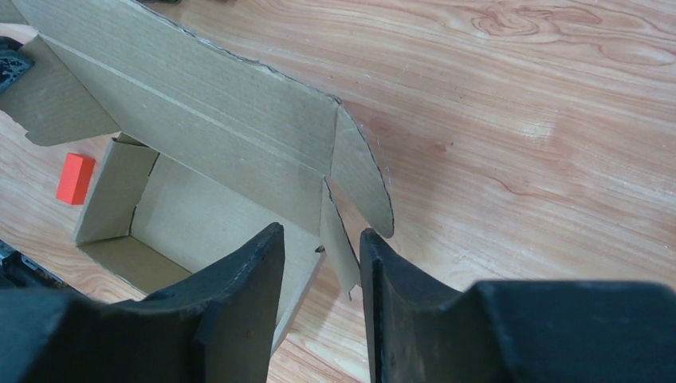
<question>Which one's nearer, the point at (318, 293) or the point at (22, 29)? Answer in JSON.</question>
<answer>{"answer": "point at (318, 293)"}</answer>
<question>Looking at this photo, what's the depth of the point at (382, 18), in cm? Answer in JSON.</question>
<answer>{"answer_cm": 27.6}</answer>
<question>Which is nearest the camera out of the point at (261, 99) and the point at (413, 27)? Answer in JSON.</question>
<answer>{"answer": "point at (261, 99)"}</answer>
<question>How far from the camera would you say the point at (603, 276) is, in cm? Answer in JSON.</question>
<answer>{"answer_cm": 22.4}</answer>
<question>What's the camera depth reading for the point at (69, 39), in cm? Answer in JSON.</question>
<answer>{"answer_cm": 16.5}</answer>
